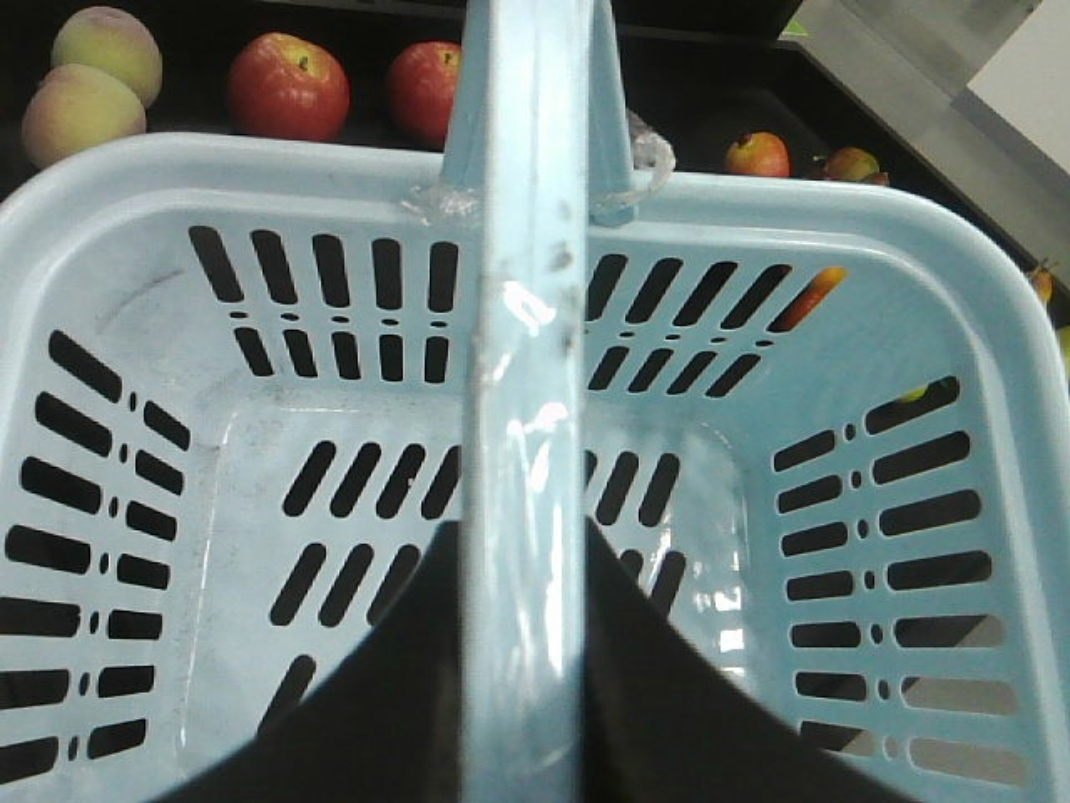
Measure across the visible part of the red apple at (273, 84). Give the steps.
True span ≈ 9.1 cm
Endpoints: (227, 80), (349, 92)
Span in the image = √((349 - 227)² + (92 - 80)²) = 123 px
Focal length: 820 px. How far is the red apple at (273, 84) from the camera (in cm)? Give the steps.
Depth = focal length × true span / span in the image = 820 × 9.1 / 123 = 60.7 cm
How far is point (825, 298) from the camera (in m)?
0.257
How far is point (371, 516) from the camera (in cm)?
31.8
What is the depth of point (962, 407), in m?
0.233
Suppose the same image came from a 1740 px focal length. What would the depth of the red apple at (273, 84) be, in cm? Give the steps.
Depth = focal length × true span / span in the image = 1740 × 9.1 / 123 = 128.7 cm
